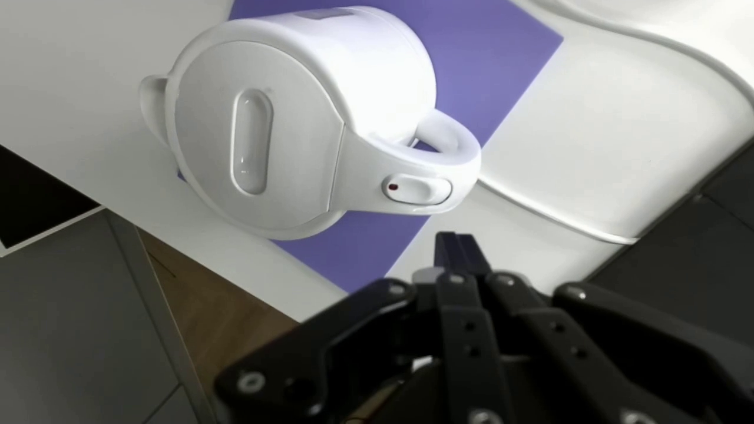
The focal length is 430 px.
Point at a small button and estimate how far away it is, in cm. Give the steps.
Position in the image: (415, 189)
Endpoints: (382, 185), (449, 195)
Apparent size = √((449 − 382)² + (195 − 185)²) = 68 px
Real size ≈ 3.7 cm
Depth = focal length × real size ÷ apparent size = 430 × 3.7 ÷ 68 = 23.4 cm
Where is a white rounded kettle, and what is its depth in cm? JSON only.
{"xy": [296, 123], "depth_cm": 22.0}
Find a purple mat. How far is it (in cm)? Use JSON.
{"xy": [507, 71], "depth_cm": 34.8}
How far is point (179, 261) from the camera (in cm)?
168.1
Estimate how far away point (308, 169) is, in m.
0.230
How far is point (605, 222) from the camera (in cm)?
37.3
